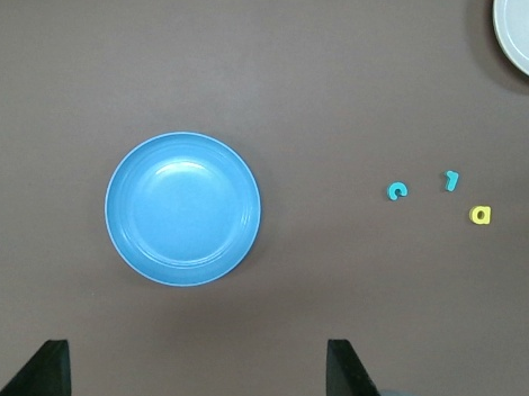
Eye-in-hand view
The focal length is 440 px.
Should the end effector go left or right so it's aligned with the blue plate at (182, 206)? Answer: left
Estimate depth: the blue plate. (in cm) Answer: 57.5 centimetres
